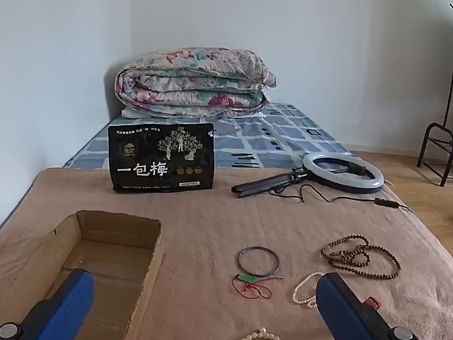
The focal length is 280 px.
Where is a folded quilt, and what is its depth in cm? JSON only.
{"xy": [195, 83], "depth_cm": 118.2}
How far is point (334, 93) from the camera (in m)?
1.62
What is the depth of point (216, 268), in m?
0.42
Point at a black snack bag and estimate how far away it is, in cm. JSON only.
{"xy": [162, 157], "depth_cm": 59.9}
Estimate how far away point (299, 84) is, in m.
1.61
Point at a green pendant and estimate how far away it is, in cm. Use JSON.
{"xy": [248, 279], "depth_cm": 40.0}
